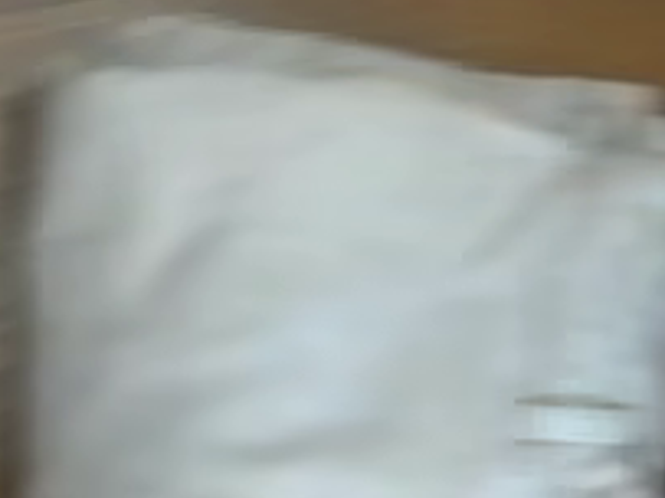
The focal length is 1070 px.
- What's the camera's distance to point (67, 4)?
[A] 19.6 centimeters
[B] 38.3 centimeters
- B
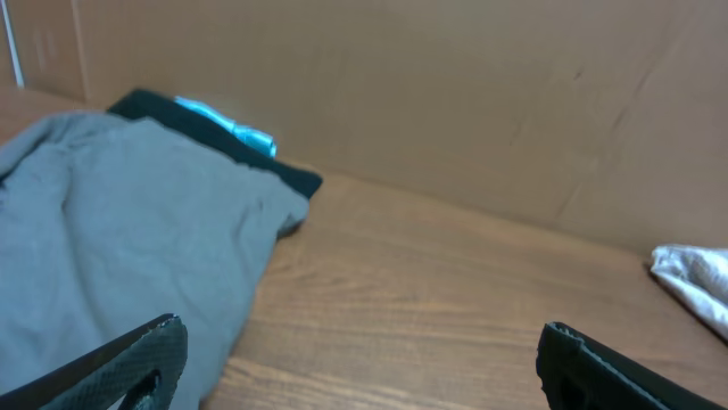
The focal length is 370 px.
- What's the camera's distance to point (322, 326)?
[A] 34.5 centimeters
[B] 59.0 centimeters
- A
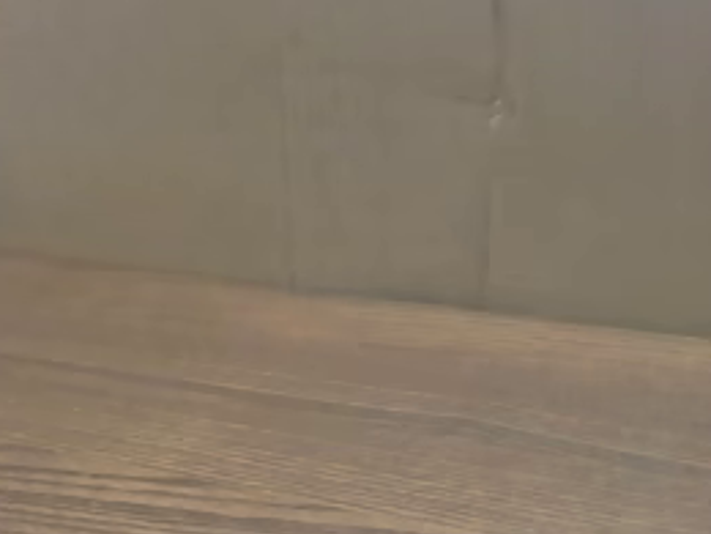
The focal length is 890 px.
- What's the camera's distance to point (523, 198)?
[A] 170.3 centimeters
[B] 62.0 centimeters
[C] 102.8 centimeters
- B
